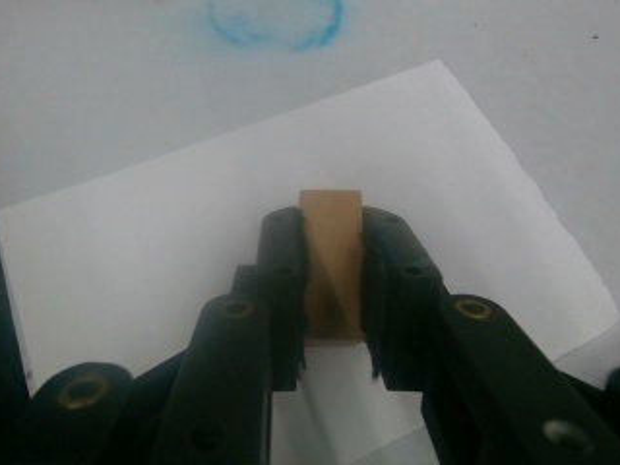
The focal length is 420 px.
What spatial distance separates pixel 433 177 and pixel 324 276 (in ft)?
0.186

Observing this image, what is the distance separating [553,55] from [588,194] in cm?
5.5

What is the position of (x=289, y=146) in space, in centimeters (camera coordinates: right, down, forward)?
(-0.6, -2.7, 13.0)

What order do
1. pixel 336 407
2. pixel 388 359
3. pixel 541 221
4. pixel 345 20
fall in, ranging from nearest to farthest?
1. pixel 388 359
2. pixel 336 407
3. pixel 541 221
4. pixel 345 20

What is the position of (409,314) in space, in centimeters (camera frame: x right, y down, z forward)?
(1.8, 1.5, 7.6)

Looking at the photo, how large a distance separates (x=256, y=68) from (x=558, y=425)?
12.7 cm

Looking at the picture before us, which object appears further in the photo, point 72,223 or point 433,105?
point 433,105

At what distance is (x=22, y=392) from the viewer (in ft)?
0.363

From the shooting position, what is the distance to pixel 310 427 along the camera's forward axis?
10.3 centimetres

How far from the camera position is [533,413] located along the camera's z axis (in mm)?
51

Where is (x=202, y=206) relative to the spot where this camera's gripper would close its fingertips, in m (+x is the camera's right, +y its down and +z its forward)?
(-0.036, -0.014, 0.008)

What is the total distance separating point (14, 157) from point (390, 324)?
0.118 meters

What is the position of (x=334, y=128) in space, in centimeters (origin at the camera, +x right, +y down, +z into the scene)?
(0.8, -3.3, 13.3)

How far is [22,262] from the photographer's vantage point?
0.111 m

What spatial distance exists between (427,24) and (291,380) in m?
0.135

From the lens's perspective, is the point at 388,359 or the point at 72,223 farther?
the point at 72,223

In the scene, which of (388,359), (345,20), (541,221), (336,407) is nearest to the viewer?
(388,359)

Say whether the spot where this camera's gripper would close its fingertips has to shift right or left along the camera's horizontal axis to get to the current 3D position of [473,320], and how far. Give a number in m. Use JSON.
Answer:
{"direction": "right", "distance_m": 0.021}

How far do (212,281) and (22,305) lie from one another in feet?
0.163

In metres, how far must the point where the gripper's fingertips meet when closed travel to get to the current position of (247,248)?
0.023

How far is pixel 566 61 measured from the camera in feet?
0.502

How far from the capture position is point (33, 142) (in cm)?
12.3

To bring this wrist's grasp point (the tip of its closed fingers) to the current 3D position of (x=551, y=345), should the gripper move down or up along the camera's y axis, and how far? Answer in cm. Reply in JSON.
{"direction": "down", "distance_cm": 2.4}

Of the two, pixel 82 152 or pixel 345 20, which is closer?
pixel 82 152

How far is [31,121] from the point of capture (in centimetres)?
12.6

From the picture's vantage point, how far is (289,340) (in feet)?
0.255

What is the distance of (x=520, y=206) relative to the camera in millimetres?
130
